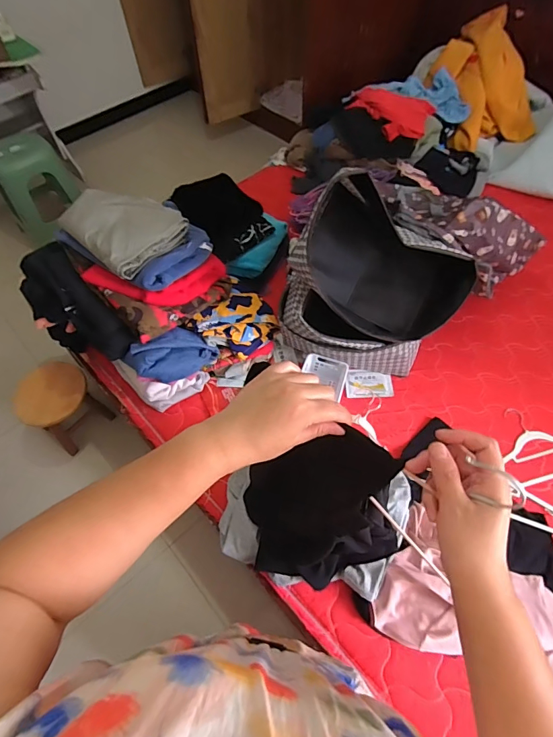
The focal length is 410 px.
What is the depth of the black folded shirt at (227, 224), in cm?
136.1
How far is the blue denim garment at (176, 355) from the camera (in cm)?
117.9
